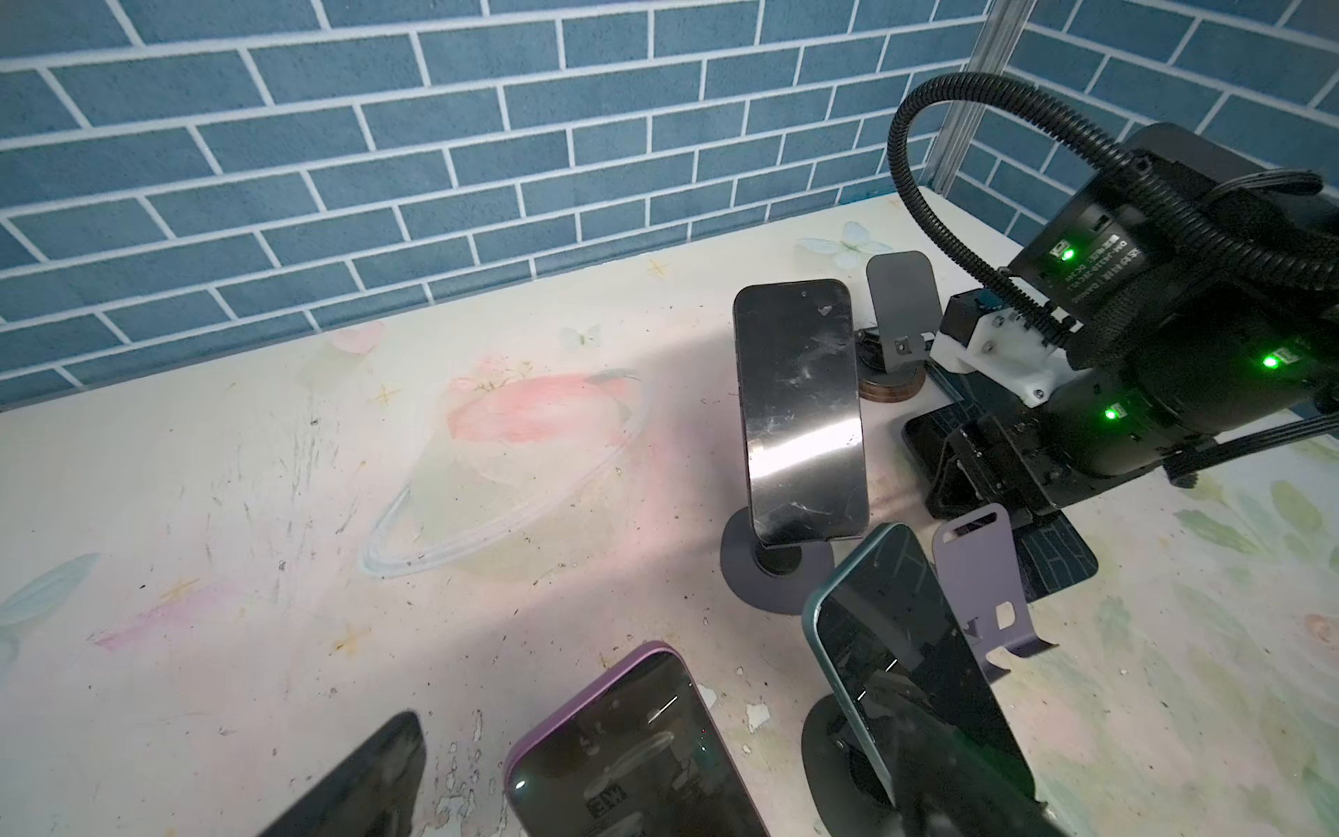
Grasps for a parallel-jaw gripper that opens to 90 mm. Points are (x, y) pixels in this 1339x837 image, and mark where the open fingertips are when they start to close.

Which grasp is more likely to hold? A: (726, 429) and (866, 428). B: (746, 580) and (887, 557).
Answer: A

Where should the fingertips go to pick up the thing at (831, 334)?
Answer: [[725, 412], [862, 395]]

